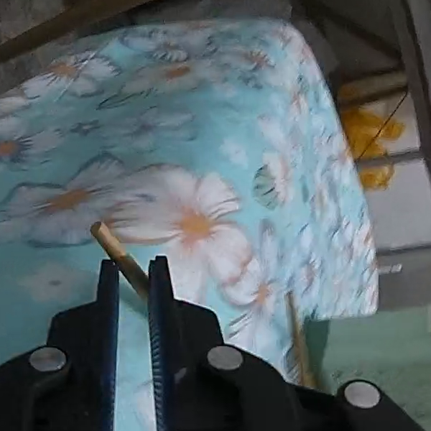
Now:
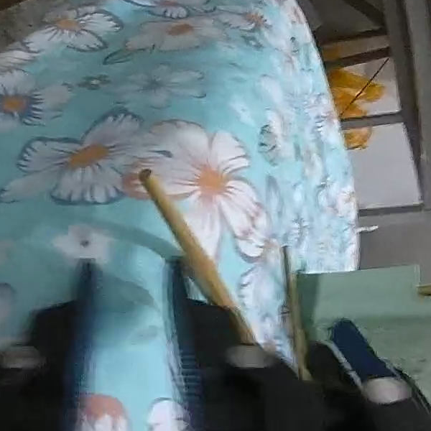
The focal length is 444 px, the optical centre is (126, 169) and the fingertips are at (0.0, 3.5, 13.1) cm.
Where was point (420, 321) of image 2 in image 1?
out of view
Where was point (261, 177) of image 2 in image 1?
[254, 220]
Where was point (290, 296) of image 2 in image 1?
[297, 343]
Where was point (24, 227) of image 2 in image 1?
out of view
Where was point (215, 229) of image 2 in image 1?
[197, 275]
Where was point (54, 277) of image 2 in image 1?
[22, 317]
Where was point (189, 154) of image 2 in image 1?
[173, 198]
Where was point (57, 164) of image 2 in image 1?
[38, 208]
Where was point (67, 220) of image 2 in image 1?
[39, 262]
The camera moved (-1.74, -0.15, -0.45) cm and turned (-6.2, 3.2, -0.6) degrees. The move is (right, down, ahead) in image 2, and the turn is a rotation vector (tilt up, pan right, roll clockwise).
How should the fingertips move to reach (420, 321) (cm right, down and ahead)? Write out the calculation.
Same point in image 1: out of view, so can't triangulate
Depth ≈ 25.7 cm
Right of the camera ≈ 21.4 cm
Down from the camera ≈ 11.1 cm
Offset = (right, down, depth) - fingertips = (21.4, 11.1, 25.7) - (0.0, 3.5, 13.1) = (21.4, 7.6, 12.6) cm
Between the fingers? no
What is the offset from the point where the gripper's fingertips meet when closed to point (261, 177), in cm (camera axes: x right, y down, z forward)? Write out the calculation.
Same point in image 1: (254, 220)
Lens distortion: small
With the camera's turn undone = (254, 220) rotated by (6.2, -3.2, 0.6) degrees = (226, 173)
Disparity in x = 226 - 261 = -35 px
Pixels from centre = 226 - 126 = 100 px
Depth = (focal length · move right - pixels from centre · move ahead) / disparity = (444 · (-1.74) - 100 · (-0.45)) / (-35) = (-772.56 - (-45)) / (-35) = -727.56 / (-35) = 20.8 cm
Right of the camera ≈ 6.5 cm
Down from the camera ≈ 0.4 cm
Offset = (right, down, depth) - fingertips = (6.5, 0.4, 20.8) - (0.0, 3.5, 13.1) = (6.5, -3.1, 7.7) cm
Between the fingers? no
